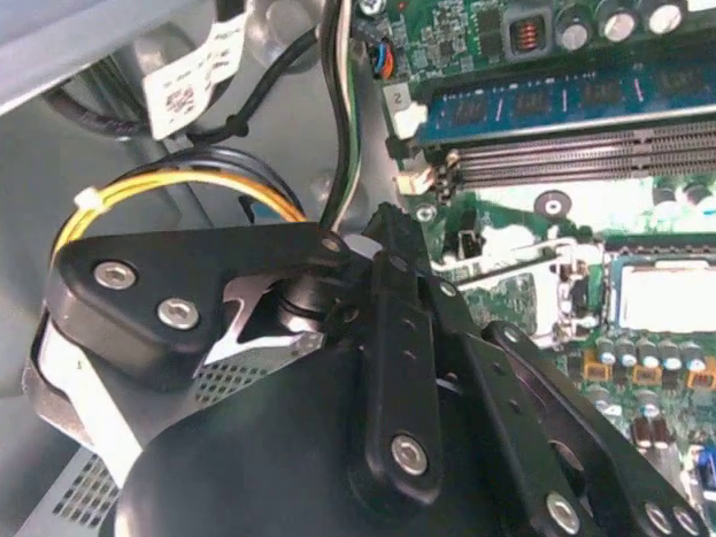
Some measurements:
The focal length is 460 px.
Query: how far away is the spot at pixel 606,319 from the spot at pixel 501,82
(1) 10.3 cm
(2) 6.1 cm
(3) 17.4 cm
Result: 1
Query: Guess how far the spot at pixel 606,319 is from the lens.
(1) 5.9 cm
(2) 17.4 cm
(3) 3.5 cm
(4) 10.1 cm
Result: 2
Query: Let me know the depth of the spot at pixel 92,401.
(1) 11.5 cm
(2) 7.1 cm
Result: 2
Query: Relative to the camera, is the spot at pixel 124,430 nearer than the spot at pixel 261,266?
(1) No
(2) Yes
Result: 2
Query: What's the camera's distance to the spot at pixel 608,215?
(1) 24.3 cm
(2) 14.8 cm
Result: 2
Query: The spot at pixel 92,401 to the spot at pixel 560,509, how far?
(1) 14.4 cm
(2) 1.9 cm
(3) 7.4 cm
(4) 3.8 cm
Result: 3
